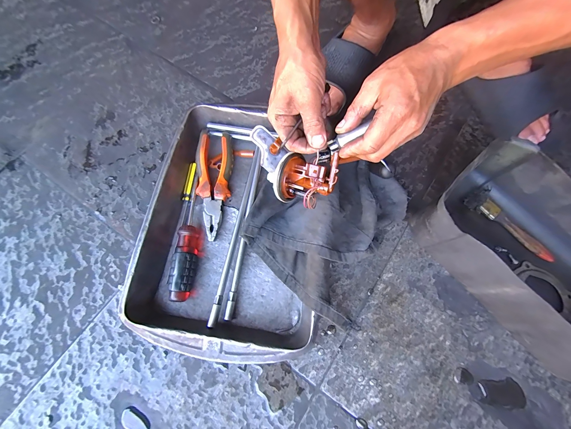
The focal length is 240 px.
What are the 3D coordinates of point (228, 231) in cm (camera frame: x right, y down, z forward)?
(-8.8, 2.7, 37.2)

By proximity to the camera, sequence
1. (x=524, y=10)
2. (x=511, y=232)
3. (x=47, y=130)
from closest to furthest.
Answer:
(x=524, y=10) → (x=511, y=232) → (x=47, y=130)

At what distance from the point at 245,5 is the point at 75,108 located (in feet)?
1.33

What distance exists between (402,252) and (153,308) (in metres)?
0.37

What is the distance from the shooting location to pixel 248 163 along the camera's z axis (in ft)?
1.33

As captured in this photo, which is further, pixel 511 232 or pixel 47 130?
pixel 47 130

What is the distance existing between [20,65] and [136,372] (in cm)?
59.9

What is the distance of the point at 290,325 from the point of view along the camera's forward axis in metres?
0.33

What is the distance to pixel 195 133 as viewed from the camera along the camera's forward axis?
399 millimetres

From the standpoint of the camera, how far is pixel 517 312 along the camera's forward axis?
28.6 centimetres

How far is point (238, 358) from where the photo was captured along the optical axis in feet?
0.93

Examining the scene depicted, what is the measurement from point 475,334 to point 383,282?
138 mm

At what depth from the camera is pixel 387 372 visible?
32.1 cm

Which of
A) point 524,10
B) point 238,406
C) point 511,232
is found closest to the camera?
point 524,10

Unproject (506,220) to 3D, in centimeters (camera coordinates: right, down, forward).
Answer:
(34.1, 0.9, 37.1)

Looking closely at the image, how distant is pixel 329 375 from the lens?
1.046 ft

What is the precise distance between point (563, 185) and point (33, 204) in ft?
2.49

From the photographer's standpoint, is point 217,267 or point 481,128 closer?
point 217,267

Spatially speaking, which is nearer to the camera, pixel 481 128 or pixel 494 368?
pixel 494 368

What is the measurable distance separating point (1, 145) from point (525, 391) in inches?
34.27

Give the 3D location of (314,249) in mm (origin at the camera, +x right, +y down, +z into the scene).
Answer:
(39, 46, 320)

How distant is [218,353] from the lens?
11.20 inches

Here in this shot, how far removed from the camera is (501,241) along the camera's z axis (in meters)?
0.37
